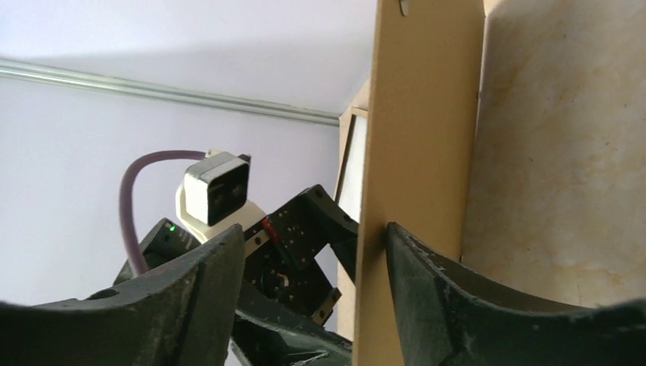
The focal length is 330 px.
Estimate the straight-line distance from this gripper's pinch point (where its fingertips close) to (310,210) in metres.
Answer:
0.135

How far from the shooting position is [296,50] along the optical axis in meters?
0.727

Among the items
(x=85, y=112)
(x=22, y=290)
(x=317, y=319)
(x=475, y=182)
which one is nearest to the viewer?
(x=317, y=319)

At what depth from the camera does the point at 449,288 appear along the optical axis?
3.10 inches

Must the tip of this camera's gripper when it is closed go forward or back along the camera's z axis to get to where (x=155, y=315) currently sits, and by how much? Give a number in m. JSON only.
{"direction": "back", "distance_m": 0.084}

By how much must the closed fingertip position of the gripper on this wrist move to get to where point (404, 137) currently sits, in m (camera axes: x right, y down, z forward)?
(0.045, -0.045, 0.019)

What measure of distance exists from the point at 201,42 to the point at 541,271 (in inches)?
29.25

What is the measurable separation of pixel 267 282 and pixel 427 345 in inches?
6.79

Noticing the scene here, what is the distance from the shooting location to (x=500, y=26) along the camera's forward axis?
0.368 metres

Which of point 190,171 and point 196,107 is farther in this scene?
point 196,107

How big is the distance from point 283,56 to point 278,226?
23.22 inches

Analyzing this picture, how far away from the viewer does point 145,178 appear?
2.688ft

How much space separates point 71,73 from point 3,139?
224mm

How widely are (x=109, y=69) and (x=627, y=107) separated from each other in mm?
1004

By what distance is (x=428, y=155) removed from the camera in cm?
20.9

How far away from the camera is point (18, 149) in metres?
0.787

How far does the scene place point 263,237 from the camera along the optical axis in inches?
9.98

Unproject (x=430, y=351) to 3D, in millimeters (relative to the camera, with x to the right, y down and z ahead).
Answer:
(28, 44, 86)

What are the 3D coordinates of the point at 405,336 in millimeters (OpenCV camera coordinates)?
(28, 51, 111)

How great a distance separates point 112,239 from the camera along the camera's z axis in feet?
2.580

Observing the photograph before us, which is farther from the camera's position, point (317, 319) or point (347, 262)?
point (347, 262)

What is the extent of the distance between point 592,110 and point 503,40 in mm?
143

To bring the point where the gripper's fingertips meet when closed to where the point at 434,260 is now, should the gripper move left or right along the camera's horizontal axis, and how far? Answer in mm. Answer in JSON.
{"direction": "right", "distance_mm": 38}

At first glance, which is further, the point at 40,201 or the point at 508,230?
the point at 40,201

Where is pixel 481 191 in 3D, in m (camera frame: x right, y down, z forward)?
(0.178, 0.007, 0.371)

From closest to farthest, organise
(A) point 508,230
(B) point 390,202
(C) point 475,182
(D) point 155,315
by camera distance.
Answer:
(D) point 155,315
(B) point 390,202
(A) point 508,230
(C) point 475,182

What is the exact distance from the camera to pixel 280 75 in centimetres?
81.4
